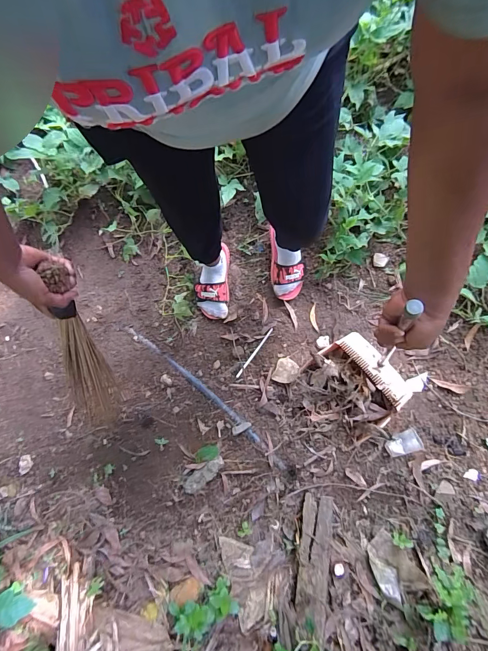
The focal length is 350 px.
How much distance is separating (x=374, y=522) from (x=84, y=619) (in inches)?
32.12

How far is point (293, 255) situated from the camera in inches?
42.88

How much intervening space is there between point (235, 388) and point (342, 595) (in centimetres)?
64.6

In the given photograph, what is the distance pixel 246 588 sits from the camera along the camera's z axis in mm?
980

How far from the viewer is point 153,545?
1.05 meters

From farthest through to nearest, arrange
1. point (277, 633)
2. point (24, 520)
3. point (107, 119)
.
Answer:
point (24, 520), point (277, 633), point (107, 119)

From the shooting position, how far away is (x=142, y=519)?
1.07 m

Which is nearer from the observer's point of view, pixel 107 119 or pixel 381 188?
pixel 107 119

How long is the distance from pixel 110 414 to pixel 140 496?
28.0 cm

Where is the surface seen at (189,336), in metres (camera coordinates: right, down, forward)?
(-0.187, 0.037, 1.196)

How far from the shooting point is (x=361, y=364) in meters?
1.01

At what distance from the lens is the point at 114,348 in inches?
48.40

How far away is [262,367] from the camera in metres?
1.15

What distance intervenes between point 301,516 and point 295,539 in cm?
7.0

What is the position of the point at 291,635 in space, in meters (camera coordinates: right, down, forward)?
(0.128, 0.829, 0.933)

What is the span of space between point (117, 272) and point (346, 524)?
112.8 centimetres

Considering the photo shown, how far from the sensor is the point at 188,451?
1106mm

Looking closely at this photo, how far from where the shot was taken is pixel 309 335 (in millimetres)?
1147

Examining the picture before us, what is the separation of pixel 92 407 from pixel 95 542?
40.1 centimetres

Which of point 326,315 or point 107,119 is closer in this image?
point 107,119

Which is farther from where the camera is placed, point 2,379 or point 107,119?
point 2,379

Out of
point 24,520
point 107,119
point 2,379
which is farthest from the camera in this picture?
point 2,379

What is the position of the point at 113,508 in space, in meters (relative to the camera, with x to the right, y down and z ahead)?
(-0.407, 0.568, 1.081)
